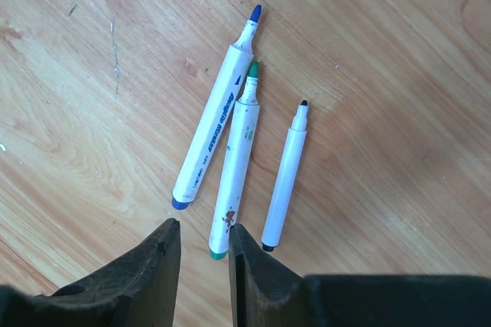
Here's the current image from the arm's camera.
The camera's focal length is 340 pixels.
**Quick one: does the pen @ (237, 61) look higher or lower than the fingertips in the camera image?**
higher

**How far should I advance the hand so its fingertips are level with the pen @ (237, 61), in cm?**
6.7 cm

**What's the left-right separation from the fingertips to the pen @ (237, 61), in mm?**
right 16 mm

